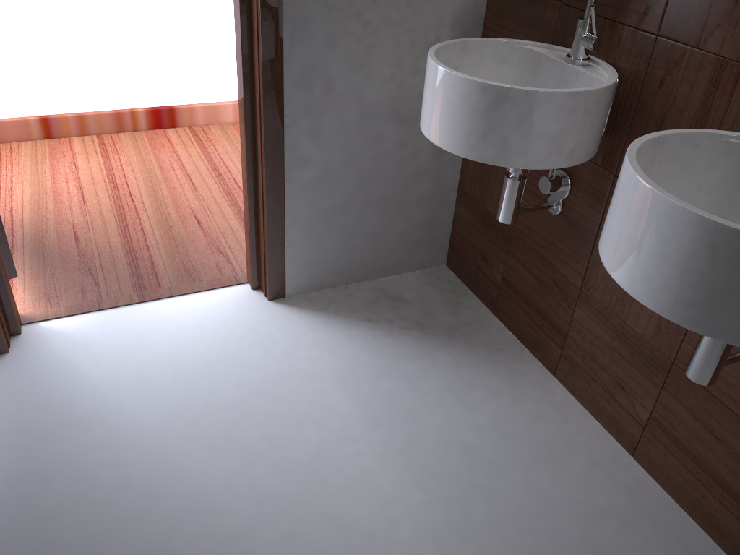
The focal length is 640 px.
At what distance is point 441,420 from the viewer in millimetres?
1687

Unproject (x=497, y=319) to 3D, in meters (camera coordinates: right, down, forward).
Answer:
(0.41, 0.13, 2.07)

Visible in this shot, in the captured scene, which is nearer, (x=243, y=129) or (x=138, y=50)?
(x=243, y=129)

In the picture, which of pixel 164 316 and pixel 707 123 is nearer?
pixel 707 123

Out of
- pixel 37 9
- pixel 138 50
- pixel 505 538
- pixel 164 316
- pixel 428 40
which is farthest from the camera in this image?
pixel 138 50

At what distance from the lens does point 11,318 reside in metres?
1.82

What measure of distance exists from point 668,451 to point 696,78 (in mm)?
840

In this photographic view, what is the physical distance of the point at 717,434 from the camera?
53.9 inches

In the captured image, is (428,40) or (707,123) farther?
(428,40)

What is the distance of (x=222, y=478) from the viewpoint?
1488mm

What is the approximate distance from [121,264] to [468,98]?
141cm

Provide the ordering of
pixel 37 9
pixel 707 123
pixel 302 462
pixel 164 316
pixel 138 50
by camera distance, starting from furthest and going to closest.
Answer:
pixel 138 50
pixel 37 9
pixel 164 316
pixel 302 462
pixel 707 123

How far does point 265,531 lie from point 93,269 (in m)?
1.19

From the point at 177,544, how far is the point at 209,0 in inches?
98.9

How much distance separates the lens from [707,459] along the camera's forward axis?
141 centimetres

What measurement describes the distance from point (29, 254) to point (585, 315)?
182cm

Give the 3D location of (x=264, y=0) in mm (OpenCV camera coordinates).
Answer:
(-260, -680, 1573)

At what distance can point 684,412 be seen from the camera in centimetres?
144

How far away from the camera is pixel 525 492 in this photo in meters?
1.51

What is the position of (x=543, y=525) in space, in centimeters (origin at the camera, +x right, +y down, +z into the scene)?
(39, 56, 144)

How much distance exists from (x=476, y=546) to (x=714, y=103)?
1.03m

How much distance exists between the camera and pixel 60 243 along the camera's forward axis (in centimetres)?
227

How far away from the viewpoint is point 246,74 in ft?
5.68
